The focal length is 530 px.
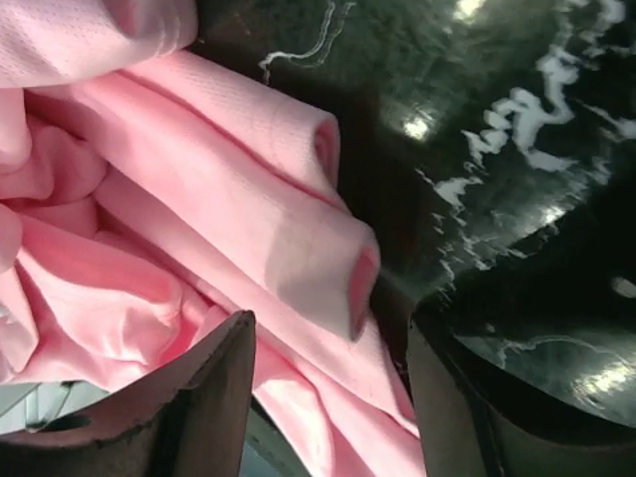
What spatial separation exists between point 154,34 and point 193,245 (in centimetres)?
8.2

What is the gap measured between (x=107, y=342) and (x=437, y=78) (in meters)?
0.18

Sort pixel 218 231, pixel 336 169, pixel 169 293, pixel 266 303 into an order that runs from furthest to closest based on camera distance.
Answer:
pixel 169 293 > pixel 266 303 > pixel 218 231 > pixel 336 169

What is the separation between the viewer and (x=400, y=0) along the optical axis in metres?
0.09

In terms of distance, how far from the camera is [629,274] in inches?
3.51

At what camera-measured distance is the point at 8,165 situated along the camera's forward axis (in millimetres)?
162

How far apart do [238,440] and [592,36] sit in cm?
10.4

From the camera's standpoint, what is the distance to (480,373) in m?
0.09

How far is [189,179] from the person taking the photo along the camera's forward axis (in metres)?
0.14

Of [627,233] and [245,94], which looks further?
[245,94]

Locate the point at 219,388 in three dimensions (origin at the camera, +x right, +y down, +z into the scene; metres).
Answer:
(-0.019, 0.029, 0.100)

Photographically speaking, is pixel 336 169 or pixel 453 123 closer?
pixel 453 123

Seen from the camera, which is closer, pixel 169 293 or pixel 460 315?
pixel 460 315

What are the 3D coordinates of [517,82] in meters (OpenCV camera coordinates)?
(0.031, -0.025, 0.082)

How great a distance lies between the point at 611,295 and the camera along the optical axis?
0.311 ft

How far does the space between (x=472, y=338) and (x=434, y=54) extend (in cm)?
7.6

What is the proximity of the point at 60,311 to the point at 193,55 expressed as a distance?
0.13 m

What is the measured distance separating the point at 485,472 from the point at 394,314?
86 millimetres

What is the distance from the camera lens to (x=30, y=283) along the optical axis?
225 millimetres

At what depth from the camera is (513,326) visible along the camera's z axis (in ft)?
0.39

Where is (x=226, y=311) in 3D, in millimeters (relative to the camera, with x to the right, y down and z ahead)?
(-36, 29, 205)

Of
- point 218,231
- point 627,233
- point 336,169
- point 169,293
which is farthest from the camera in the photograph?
point 169,293

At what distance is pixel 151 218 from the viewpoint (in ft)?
0.62
